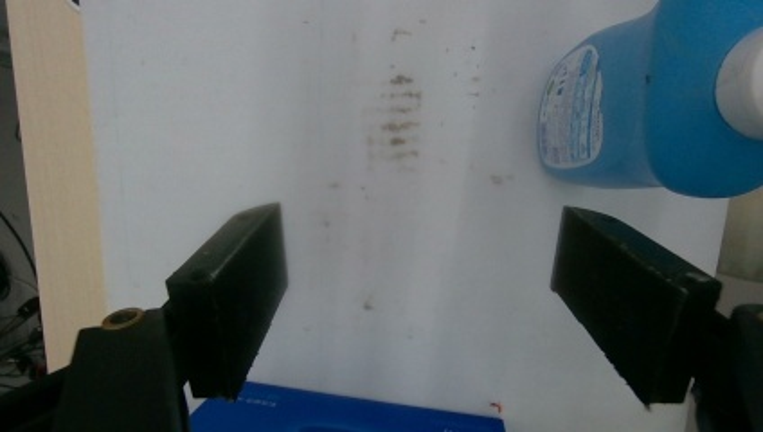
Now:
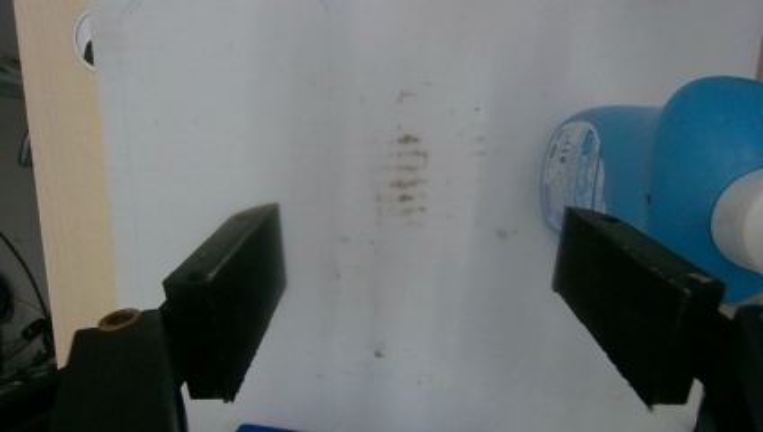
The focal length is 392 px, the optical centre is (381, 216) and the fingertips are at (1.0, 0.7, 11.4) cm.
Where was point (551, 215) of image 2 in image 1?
[547, 155]
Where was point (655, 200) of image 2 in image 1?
[655, 79]
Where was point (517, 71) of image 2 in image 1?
[515, 6]
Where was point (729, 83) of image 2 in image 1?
out of view
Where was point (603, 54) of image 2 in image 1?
out of view
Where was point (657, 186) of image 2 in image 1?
[657, 62]
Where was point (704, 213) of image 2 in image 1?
[708, 83]
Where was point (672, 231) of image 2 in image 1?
[672, 110]
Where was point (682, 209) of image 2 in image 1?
[685, 83]
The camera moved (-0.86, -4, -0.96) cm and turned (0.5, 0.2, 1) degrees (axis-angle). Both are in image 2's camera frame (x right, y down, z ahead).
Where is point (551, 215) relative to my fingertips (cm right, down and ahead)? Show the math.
Match in image 1: (547, 155)
Lens distortion: small
With the camera's turn undone = (547, 155) rotated by (-0.5, -0.2, -1) degrees = (544, 156)
Shift in y = 156 - 215 = -59 px
Pixels from centre = 156 - 216 = -60 px
Depth = (focal length * move down - pixels from centre * move ahead) / shift = (392 * (-4) - (-60) * (-0.96)) / (-59) = (-1568 - 57.6) / (-59) = -1625.6 / (-59) = 27.6 cm
Right of the camera = (x - centre x) * depth / focal length = (551 - 381) * 27.6 / 392 = 12.0 cm
Down from the camera = (y - centre y) * depth / focal length = (215 - 216) * 27.6 / 392 = -0.1 cm
From the fingertips = (right, down, depth) - fingertips = (12.0, -0.1, 27.6) - (1.0, 0.7, 11.4) = (11.0, -0.8, 16.2) cm
Between the fingers? no
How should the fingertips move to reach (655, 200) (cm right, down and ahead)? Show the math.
Match in image 1: (655, 79)
Lens distortion: small
With the camera's turn undone = (655, 79) rotated by (-0.5, -0.2, -1) degrees = (650, 78)
Shift in y = 78 - 200 = -122 px
Pixels from centre = 78 - 216 = -138 px
Depth = (focal length * move down - pixels from centre * move ahead) / shift = (392 * (-4) - (-138) * (-0.96)) / (-122) = (-1568 - 132.48) / (-122) = -1700.48 / (-122) = 13.9 cm
Right of the camera = (x - centre x) * depth / focal length = (655 - 381) * 13.9 / 392 = 9.7 cm
Down from the camera = (y - centre y) * depth / focal length = (200 - 216) * 13.9 / 392 = -0.6 cm
From the fingertips = (right, down, depth) - fingertips = (9.7, -0.6, 13.9) - (1.0, 0.7, 11.4) = (8.7, -1.3, 2.5) cm
Between the fingers? no
